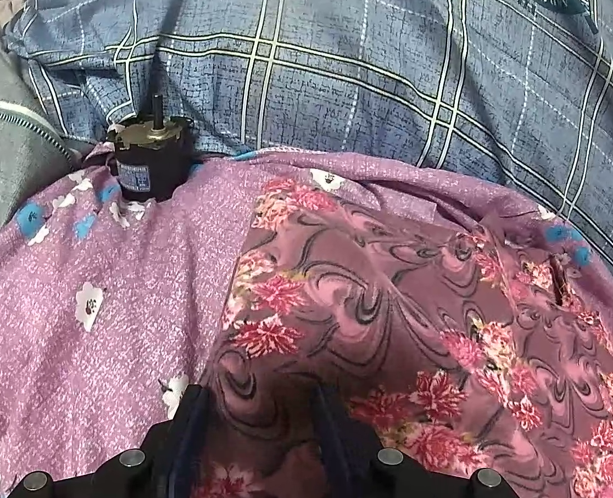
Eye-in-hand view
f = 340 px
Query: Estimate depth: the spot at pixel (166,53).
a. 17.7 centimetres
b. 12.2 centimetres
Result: a
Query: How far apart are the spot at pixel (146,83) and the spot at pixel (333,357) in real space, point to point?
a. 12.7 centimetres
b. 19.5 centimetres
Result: b
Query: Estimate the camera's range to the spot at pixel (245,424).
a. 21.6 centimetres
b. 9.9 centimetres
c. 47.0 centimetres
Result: b
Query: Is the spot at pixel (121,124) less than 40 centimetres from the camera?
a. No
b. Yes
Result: b
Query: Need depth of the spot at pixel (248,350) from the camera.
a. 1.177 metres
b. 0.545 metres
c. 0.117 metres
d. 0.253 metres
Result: c
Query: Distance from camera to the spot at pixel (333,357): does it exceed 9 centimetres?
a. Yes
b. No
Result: a
